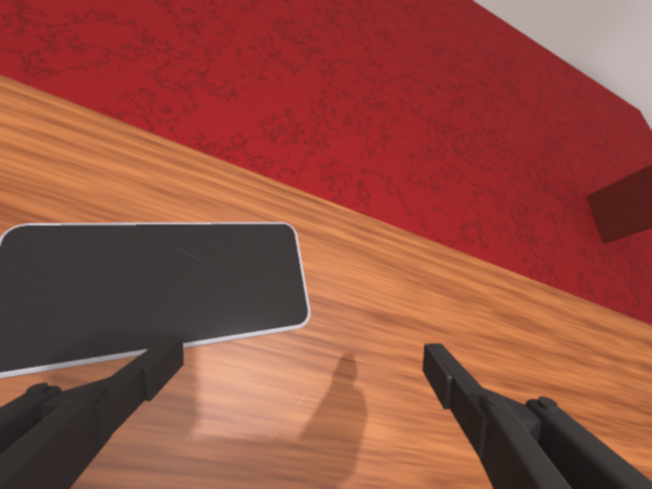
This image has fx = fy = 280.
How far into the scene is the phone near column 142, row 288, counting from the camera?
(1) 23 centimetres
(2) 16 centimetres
2
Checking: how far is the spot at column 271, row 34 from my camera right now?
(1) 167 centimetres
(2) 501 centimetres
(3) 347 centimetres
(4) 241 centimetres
1
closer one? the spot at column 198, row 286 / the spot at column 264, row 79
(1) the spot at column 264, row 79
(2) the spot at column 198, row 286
2
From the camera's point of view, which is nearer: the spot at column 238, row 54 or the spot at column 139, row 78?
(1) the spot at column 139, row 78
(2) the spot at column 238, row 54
1
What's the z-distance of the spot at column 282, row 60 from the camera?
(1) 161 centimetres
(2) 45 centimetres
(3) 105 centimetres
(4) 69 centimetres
1
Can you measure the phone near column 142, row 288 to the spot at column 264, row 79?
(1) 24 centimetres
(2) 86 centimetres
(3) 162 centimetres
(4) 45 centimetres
3
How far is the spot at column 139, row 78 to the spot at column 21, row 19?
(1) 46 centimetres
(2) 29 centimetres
1
